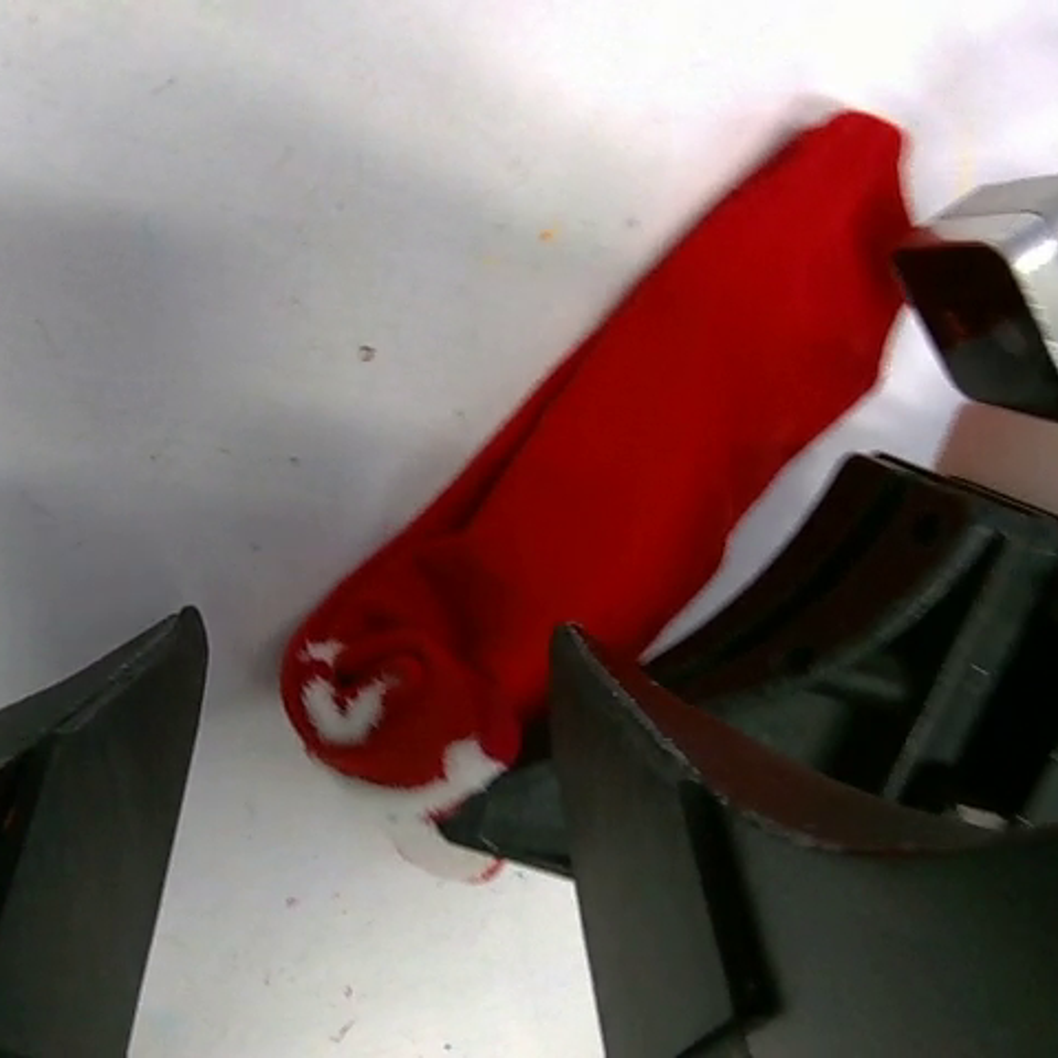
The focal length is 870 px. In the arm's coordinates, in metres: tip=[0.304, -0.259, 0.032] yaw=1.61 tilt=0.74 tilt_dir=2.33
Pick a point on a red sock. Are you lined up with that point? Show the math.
Red sock: pixel (596, 512)
Spot straight below the gripper: (310, 584)
Error right in the picture ≈ 0.065 m
Error up in the picture ≈ 0.003 m
Picture right, in the arm's axes = (cos(yaw), sin(yaw)) = (cos(1.61), sin(1.61)) = (-0.039, 0.999)
Picture up, in the arm's axes = (-sin(yaw), cos(yaw)) = (-0.999, -0.039)
Move = error right × picture right + error up × picture up = 0.065 × (-0.039, 0.999) + 0.003 × (-0.999, -0.039) = (-0.006, 0.065) m
New position = tip + move = (0.304, -0.259) + (-0.006, 0.065) = (0.298, -0.194) m
Length of the move = √((-0.006)² + 0.065²) = 0.065 m
Lined up (within 0.02 m)? 0.065 ≥ 0.02, so no
